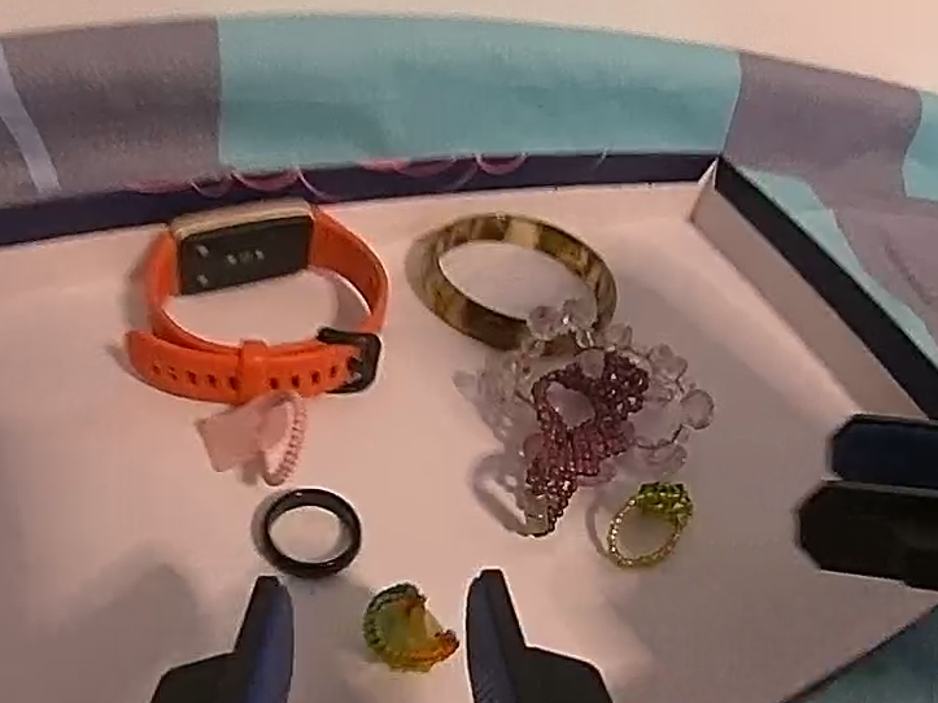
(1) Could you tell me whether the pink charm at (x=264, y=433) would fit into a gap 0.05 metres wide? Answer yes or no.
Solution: yes
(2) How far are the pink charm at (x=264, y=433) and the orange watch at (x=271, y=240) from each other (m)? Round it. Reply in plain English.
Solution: Measured point to point, the pink charm at (x=264, y=433) and the orange watch at (x=271, y=240) are 0.06 metres apart.
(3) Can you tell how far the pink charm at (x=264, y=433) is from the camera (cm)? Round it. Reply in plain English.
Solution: Measured from the camera, the pink charm at (x=264, y=433) is 19 centimetres away.
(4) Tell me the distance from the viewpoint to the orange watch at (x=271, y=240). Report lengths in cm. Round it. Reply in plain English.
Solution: The orange watch at (x=271, y=240) is at a depth of 22 centimetres.
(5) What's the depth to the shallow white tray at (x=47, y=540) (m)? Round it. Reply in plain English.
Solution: The shallow white tray at (x=47, y=540) has a depth from the camera of 0.16 metres.
